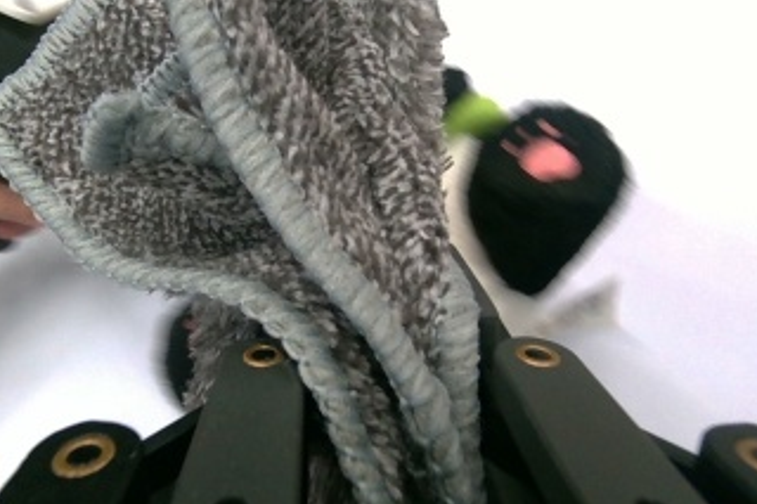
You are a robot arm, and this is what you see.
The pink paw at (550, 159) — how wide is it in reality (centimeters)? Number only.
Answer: 1.2
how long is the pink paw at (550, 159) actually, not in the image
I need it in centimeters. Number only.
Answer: 1.8
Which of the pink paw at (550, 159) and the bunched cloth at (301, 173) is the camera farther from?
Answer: pink paw
